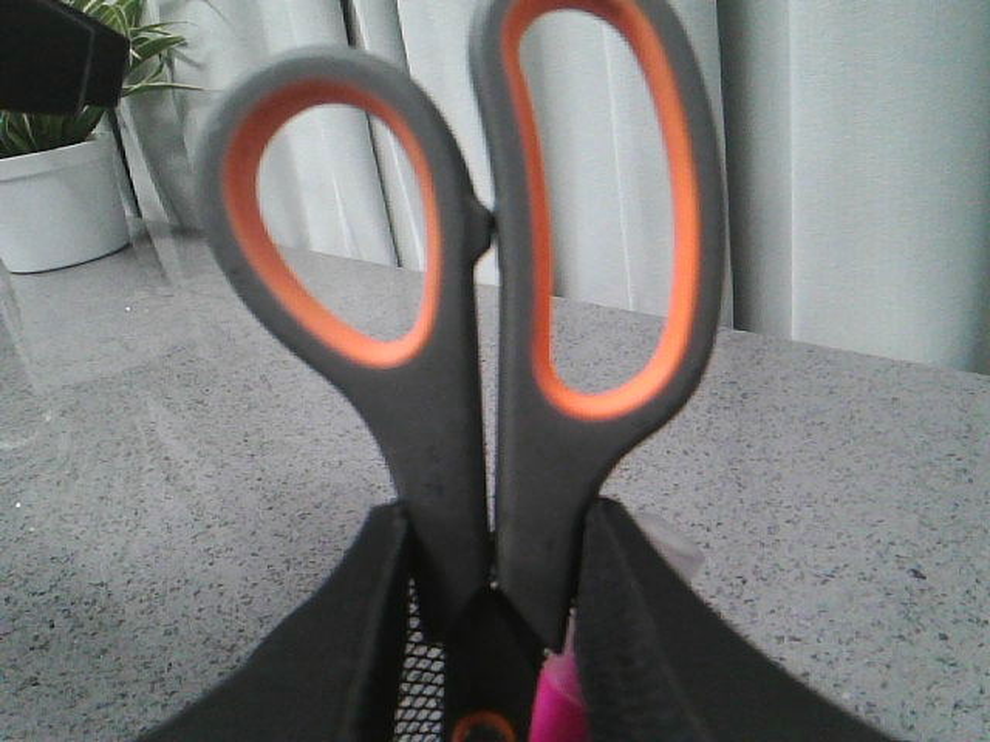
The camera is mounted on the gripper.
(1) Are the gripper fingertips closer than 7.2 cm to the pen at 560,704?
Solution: yes
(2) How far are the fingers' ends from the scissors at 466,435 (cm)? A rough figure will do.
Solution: 3 cm
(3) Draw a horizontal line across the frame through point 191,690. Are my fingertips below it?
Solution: no
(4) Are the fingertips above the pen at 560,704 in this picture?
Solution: yes
